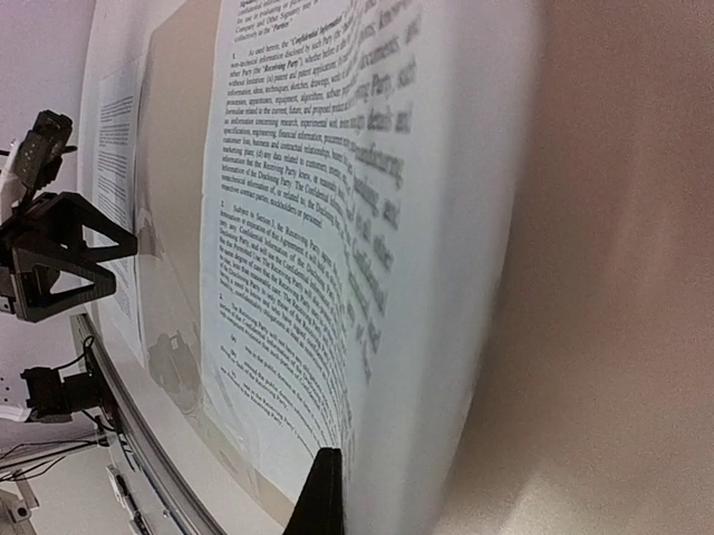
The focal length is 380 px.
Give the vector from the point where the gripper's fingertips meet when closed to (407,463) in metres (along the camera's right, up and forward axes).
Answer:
(0.020, -0.014, 0.024)

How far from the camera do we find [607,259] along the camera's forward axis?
0.233 feet

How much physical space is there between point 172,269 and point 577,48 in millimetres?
244

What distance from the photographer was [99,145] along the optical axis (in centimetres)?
39.6

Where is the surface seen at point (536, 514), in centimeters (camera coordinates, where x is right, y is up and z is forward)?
(5.5, -7.2, 8.7)

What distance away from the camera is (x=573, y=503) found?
0.079 meters

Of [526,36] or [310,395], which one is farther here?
[310,395]

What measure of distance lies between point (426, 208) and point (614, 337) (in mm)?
58

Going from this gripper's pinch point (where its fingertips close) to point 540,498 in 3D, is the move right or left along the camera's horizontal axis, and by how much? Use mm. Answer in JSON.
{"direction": "right", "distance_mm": 55}

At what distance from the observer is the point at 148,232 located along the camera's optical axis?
0.266 metres

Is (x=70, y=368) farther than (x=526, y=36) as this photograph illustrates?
Yes

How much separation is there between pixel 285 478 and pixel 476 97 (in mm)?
188

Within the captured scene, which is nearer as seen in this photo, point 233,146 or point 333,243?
point 333,243

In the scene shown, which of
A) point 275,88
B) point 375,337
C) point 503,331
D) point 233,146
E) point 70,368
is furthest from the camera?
point 70,368

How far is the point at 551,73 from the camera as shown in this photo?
0.072m

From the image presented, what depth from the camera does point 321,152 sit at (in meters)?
0.127

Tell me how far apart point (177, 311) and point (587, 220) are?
0.238 m

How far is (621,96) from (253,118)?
0.447 feet

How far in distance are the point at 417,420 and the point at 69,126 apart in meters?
0.288

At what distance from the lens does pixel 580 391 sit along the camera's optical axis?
0.078m

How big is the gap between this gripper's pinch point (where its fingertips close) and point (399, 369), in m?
0.034

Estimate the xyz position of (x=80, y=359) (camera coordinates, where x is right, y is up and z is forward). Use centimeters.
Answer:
(-53.7, -18.3, 62.5)

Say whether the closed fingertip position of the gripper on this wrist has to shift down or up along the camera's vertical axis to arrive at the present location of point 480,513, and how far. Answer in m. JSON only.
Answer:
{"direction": "down", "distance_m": 0.026}

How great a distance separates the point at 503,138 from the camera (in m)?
0.084

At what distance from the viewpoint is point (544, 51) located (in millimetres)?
72

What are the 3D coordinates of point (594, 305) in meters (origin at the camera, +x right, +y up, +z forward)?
(0.055, -0.008, 0.074)

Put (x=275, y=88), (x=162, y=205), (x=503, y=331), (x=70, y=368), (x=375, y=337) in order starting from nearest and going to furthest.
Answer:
(x=503, y=331)
(x=375, y=337)
(x=275, y=88)
(x=162, y=205)
(x=70, y=368)
